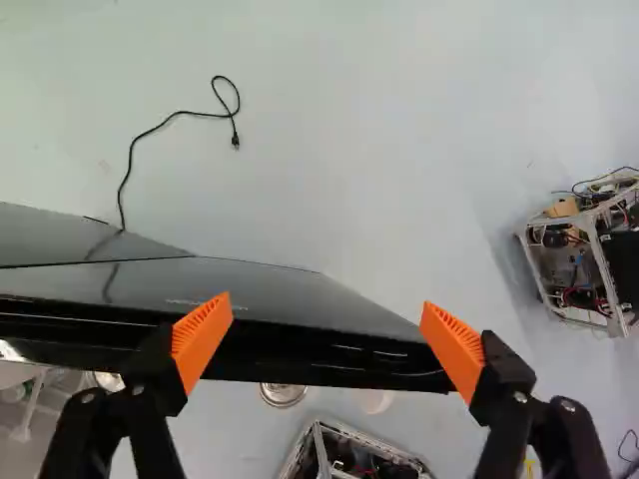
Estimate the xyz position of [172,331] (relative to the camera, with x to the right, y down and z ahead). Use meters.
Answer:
(-0.085, 0.044, 0.130)

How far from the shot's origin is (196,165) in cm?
91.9

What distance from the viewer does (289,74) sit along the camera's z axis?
38.91 inches

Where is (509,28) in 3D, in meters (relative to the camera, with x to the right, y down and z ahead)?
(0.956, -1.175, 1.203)

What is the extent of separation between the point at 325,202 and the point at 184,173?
559mm

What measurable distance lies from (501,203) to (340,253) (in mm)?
872

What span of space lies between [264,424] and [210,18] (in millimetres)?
1632

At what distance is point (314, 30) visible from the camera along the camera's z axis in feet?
3.307

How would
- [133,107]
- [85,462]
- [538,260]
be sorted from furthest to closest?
1. [538,260]
2. [133,107]
3. [85,462]

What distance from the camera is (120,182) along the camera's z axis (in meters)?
0.868

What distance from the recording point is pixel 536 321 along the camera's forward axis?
1.222 metres

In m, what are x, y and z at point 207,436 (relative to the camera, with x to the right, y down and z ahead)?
(-0.452, 0.694, 0.882)

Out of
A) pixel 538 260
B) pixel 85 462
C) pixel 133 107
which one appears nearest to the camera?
pixel 85 462

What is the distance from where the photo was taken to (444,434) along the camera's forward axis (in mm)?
1092

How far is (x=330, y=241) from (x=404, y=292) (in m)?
0.409

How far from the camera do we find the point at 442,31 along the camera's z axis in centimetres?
113.0

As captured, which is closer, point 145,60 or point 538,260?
point 145,60

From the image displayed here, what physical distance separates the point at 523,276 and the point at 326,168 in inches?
44.55

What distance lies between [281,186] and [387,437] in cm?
116.8

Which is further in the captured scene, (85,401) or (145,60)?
(145,60)

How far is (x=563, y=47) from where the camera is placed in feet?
4.195

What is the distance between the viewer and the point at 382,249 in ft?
3.483

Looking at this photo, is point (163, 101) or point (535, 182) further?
point (535, 182)
